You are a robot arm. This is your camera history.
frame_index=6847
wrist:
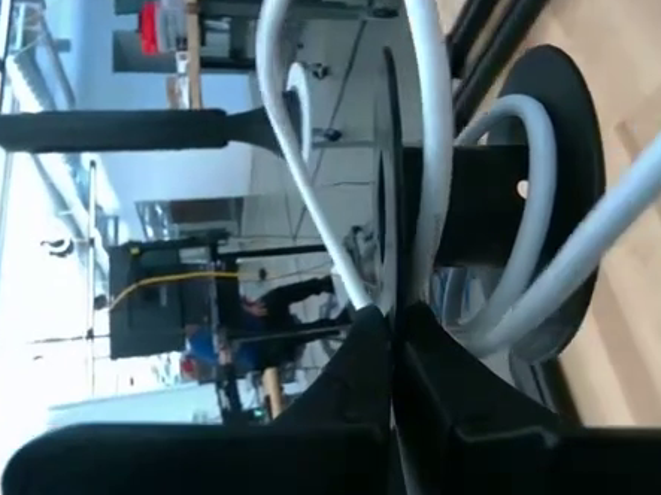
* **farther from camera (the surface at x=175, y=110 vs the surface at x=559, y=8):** The surface at x=175, y=110
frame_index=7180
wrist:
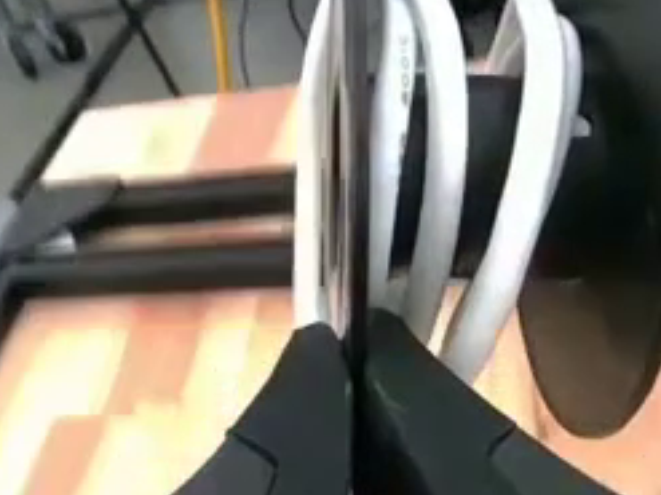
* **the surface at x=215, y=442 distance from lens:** 1.2 feet
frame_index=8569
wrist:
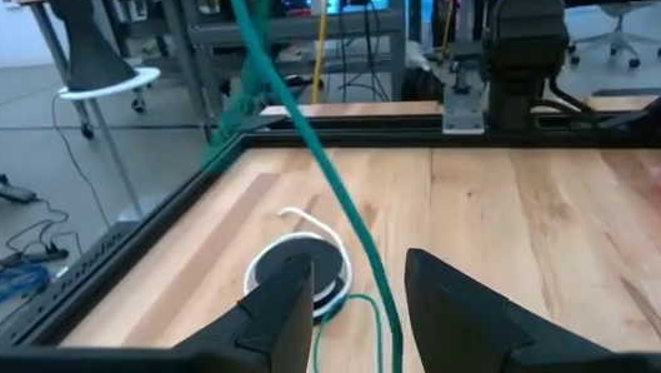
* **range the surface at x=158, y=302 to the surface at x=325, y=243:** 0.5 feet
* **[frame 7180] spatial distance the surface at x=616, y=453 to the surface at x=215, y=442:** 0.5 feet
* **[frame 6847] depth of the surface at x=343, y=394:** 0.2 feet
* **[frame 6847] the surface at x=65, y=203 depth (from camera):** 13.7 feet
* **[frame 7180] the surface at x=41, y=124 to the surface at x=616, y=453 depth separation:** 6.1 feet
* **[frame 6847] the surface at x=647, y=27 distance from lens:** 0.9 feet
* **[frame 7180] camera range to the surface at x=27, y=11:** 7.7 feet
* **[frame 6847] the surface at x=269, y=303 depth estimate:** 9.8 feet
